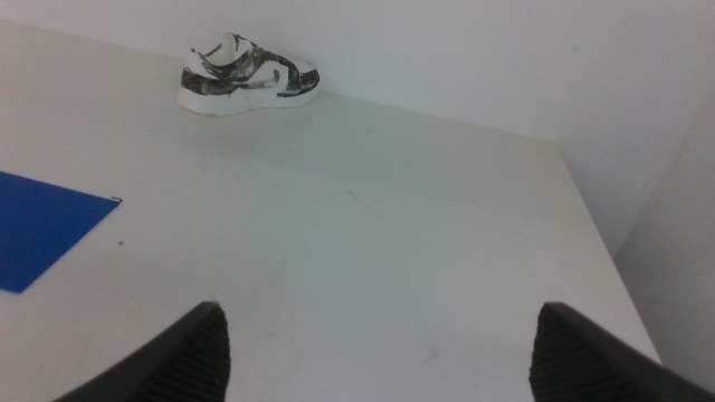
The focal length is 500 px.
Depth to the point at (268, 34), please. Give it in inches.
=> 23.9
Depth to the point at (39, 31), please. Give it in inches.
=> 24.2
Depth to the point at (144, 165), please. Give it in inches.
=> 16.5
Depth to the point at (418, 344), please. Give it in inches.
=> 12.3
